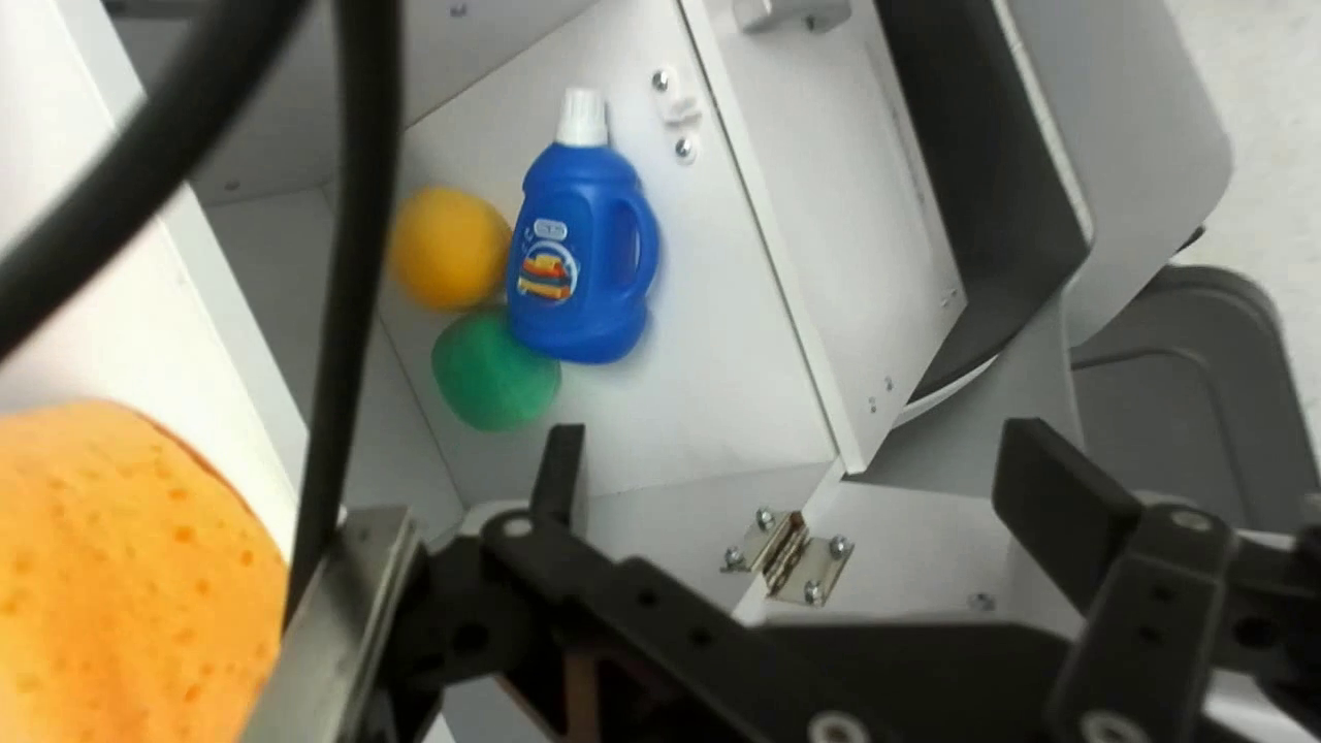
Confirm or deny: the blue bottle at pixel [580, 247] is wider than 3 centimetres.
yes
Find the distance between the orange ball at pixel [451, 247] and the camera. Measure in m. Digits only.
0.372
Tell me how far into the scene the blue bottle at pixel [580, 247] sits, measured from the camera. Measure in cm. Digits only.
34.5
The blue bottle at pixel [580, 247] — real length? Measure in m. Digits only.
0.106
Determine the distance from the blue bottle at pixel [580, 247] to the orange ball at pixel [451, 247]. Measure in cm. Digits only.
7.2
